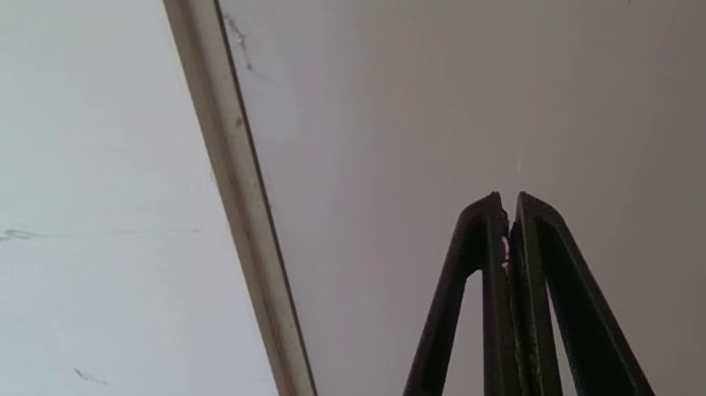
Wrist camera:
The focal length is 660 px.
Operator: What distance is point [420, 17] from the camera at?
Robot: 23.2 in
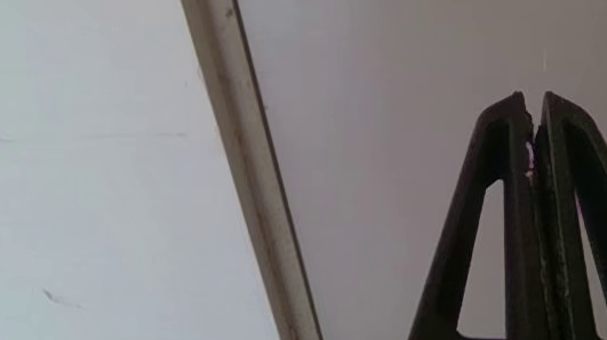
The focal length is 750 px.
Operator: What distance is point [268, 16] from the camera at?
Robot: 26.0 in
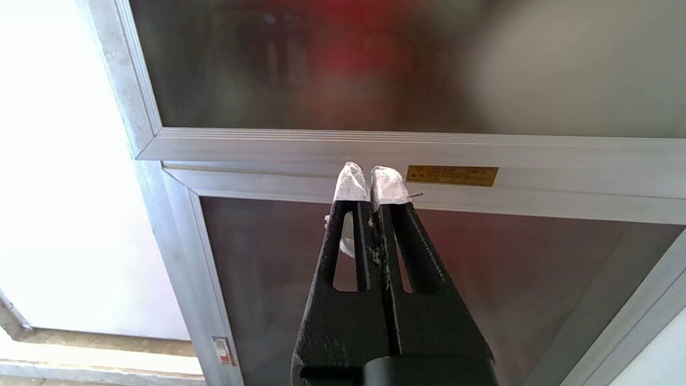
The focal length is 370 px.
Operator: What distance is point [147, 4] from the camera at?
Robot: 12.1 in
